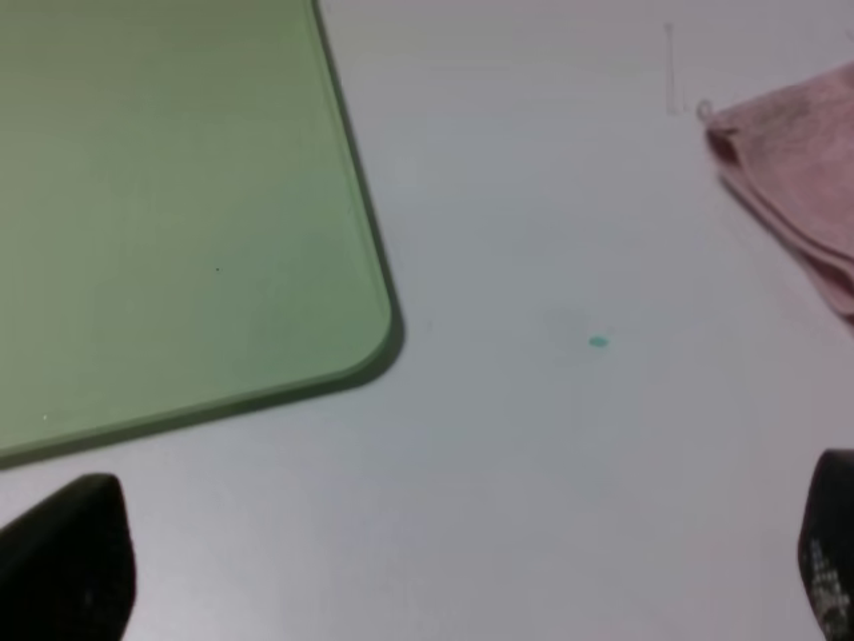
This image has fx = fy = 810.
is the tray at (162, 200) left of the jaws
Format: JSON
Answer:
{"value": true}
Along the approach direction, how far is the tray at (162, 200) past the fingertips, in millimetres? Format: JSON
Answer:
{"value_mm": 358}
